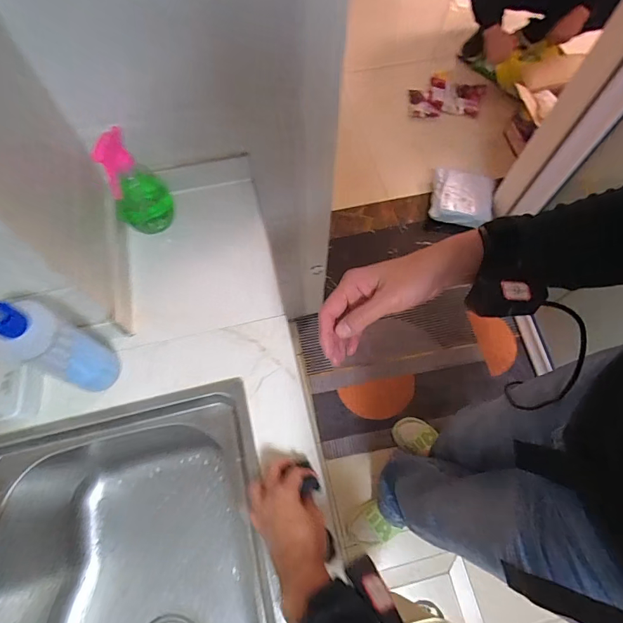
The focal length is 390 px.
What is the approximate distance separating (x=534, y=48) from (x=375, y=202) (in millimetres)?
844

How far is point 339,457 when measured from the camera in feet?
3.895

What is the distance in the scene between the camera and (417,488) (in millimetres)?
830

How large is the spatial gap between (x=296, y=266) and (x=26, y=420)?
67.9 centimetres

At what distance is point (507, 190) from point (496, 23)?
0.779m

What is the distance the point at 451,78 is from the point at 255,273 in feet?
4.992

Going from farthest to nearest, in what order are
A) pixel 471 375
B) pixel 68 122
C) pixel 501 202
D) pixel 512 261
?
pixel 501 202 → pixel 471 375 → pixel 68 122 → pixel 512 261

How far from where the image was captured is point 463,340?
4.119 ft

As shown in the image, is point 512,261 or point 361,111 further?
point 361,111

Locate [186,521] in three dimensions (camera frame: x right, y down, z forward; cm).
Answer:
(-21.2, 35.6, 66.0)

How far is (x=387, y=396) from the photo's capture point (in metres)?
1.254

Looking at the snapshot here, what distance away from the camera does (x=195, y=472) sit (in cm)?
68.5

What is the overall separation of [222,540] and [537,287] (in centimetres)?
61.5

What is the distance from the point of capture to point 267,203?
2.590ft

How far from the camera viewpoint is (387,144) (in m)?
1.455

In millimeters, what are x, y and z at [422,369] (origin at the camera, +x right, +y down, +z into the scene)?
(363, 190, 1273)

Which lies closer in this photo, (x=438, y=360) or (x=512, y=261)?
(x=512, y=261)

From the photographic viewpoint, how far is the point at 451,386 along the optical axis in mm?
1256

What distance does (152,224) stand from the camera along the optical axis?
63.7cm

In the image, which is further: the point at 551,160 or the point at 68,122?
the point at 551,160

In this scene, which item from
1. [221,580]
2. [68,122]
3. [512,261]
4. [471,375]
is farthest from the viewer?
[471,375]

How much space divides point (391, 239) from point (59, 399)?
1.170 metres

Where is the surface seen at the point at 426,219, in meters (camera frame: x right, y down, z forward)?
(0.423, -0.341, 1.436)
